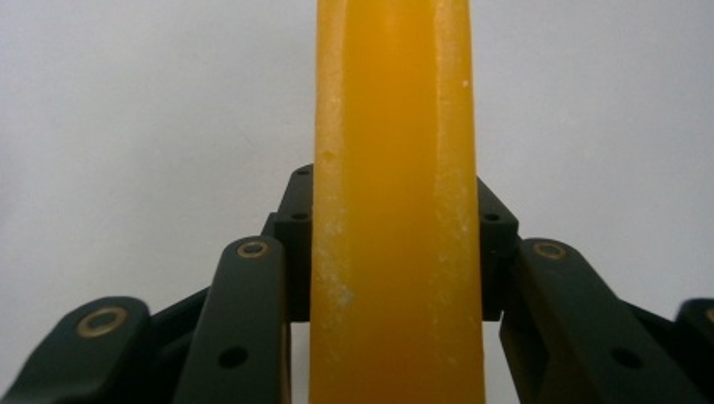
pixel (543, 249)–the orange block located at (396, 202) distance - 3.3 cm.
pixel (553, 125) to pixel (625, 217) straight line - 5.6 cm.
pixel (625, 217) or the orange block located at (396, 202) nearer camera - The orange block located at (396, 202).
